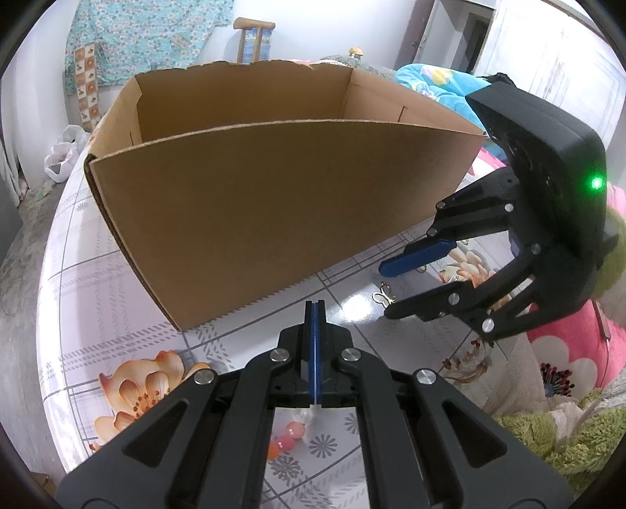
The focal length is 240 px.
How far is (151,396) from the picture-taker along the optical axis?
9.3cm

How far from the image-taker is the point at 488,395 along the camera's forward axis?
12.7 centimetres

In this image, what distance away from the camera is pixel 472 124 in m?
0.194

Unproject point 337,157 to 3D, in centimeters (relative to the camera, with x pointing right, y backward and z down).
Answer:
(0.9, -9.2, -3.7)

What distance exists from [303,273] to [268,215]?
0.072 m

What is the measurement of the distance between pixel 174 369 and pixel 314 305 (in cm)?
9.2

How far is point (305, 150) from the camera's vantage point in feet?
0.261

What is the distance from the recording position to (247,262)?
0.367ft

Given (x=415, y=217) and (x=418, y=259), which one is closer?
(x=418, y=259)

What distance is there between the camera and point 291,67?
9.29 inches

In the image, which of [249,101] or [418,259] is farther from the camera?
[249,101]

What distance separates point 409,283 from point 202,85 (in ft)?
0.940

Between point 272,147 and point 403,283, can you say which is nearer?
point 272,147

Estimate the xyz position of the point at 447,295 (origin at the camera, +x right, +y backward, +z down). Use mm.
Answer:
(79, -126, 27)

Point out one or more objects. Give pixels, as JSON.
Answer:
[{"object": "white tablecloth", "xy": [90, 297]}]

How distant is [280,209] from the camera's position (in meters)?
0.098

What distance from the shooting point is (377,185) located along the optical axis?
12.8cm

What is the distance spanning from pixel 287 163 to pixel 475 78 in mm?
964
